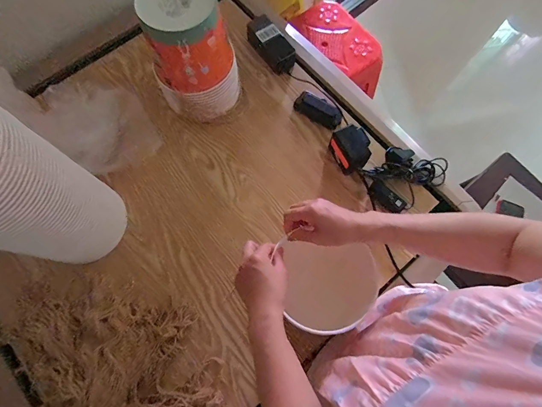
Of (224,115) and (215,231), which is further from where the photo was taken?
(224,115)

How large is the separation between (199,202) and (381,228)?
36.5 centimetres

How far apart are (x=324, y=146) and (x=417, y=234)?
0.311 metres

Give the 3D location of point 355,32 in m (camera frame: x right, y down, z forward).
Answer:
(0.257, -0.518, 0.972)

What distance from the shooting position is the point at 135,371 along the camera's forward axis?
1.742 feet

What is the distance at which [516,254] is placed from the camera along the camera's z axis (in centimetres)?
39.4

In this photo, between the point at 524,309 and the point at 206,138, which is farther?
the point at 206,138

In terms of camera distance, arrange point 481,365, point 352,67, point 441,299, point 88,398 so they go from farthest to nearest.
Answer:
1. point 352,67
2. point 88,398
3. point 441,299
4. point 481,365

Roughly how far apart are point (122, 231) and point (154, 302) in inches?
6.02

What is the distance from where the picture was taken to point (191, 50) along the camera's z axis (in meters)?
0.534

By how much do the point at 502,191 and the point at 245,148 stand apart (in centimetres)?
84.7

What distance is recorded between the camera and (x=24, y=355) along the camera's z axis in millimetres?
542

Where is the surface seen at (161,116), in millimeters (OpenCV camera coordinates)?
(-233, -186, 685)

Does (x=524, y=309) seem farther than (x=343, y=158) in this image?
No

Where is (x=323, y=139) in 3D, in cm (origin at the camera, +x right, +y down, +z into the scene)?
(11.4, -13.8, 69.2)

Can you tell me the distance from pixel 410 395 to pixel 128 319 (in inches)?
18.12

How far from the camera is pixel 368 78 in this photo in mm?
1009

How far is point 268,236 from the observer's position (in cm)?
63.3

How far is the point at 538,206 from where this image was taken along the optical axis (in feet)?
3.256

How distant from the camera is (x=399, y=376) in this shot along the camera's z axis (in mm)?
310

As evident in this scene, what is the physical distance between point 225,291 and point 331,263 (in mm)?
212

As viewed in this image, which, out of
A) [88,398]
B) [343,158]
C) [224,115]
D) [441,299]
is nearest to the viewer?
[441,299]

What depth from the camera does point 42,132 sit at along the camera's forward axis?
603mm
